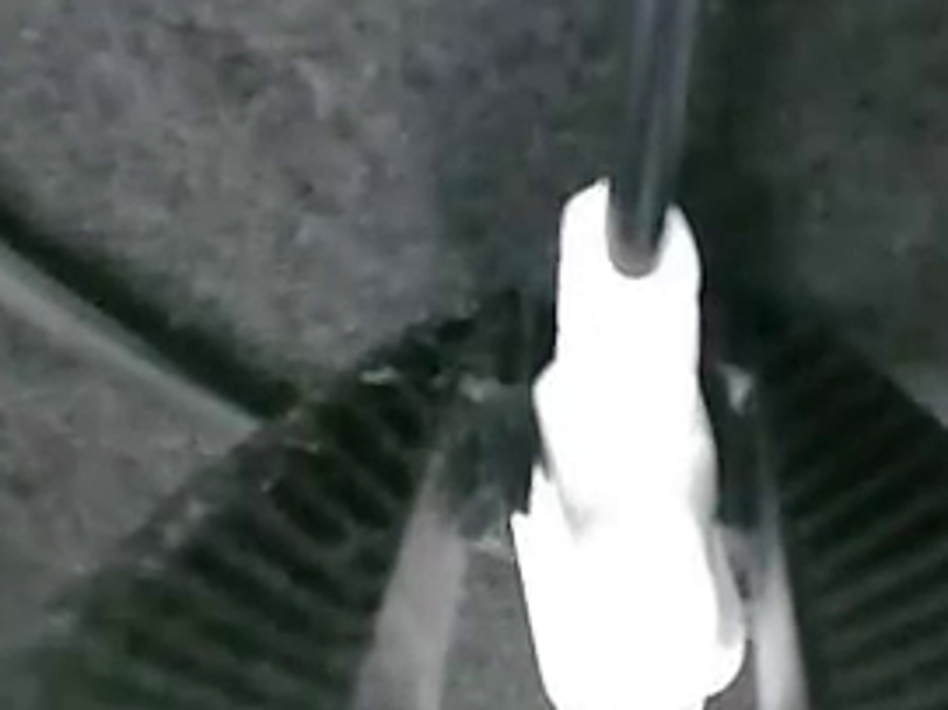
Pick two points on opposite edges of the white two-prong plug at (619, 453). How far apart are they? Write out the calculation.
Real span ≈ 1.4 cm
Endpoints: (534, 464), (714, 441)
Span in the image = √((714 − 534)² + (464 − 441)²) = 181 px
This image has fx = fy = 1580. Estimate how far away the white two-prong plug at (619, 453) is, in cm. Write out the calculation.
Distance = focal length × real span ÷ span in the image = 1580 × 1.4 ÷ 181 = 12.2 cm
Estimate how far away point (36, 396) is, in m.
0.13
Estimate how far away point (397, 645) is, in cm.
9.8
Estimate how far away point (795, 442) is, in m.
0.11
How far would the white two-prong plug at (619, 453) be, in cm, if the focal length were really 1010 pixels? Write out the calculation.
Distance = focal length × real span ÷ span in the image = 1010 × 1.4 ÷ 181 = 7.8 cm
